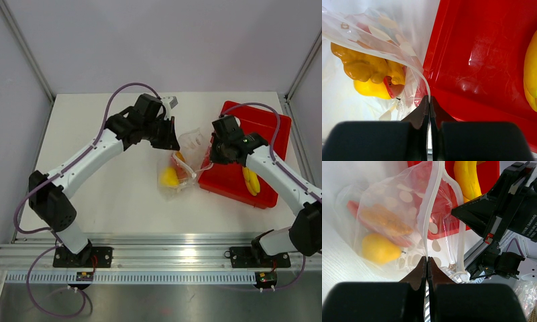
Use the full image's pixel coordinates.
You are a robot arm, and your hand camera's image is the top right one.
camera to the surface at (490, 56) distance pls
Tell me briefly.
In this image, the depth of the surface at (490, 56) is roughly 254 mm.
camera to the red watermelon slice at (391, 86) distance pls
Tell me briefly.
In this image, the depth of the red watermelon slice at (391, 86) is roughly 257 mm.
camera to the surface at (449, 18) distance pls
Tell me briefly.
In this image, the depth of the surface at (449, 18) is roughly 225 mm.
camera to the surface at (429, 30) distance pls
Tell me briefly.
In this image, the depth of the surface at (429, 30) is roughly 265 mm.
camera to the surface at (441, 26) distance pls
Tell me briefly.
In this image, the depth of the surface at (441, 26) is roughly 189 mm.
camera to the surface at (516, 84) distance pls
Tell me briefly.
In this image, the depth of the surface at (516, 84) is roughly 258 mm.
